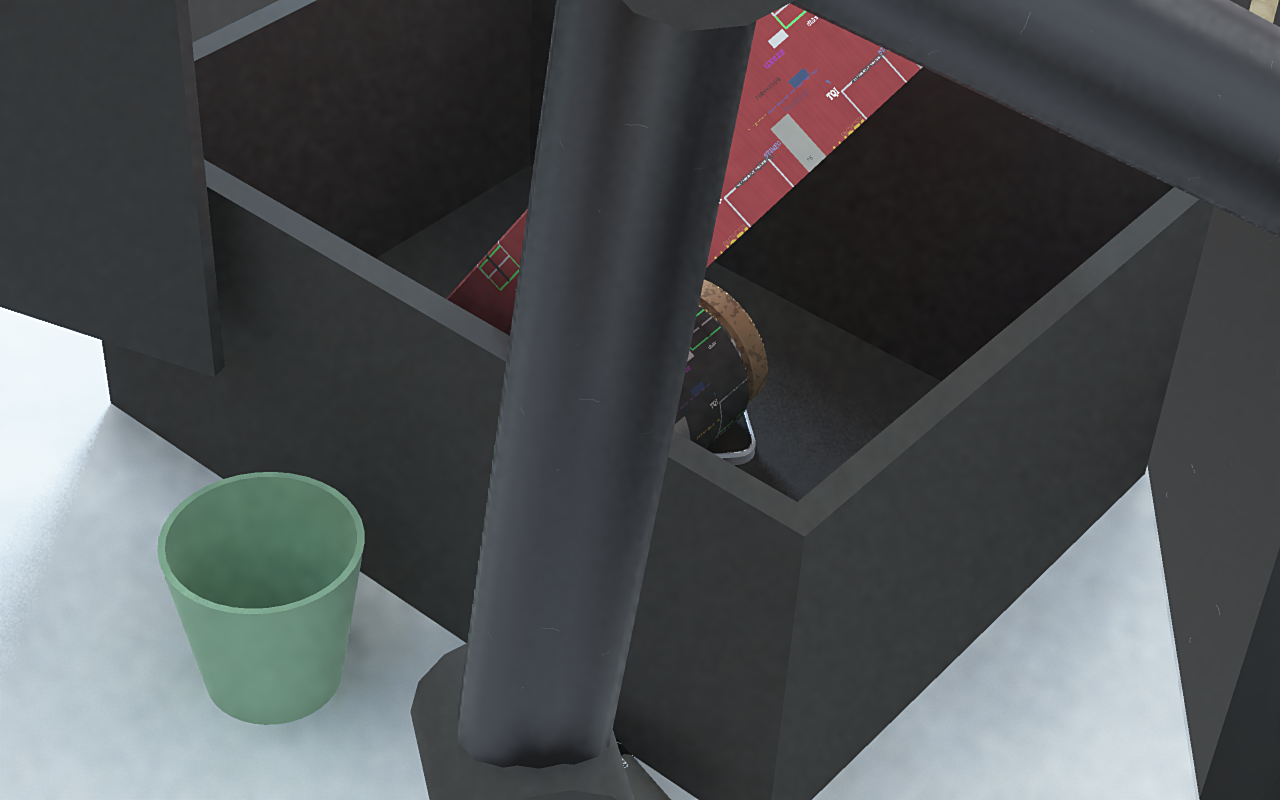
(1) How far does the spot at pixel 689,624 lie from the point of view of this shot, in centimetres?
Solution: 84.1
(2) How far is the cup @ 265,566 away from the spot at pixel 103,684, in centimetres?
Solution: 8.3
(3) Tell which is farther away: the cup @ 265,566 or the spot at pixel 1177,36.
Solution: cup @ 265,566
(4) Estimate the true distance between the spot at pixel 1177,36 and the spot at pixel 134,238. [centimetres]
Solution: 51.9
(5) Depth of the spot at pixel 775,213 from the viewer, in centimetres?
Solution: 112.3
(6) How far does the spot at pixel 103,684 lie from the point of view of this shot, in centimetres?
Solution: 93.0
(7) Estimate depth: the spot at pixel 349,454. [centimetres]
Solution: 94.5
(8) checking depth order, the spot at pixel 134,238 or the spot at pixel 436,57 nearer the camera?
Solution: spot at pixel 134,238
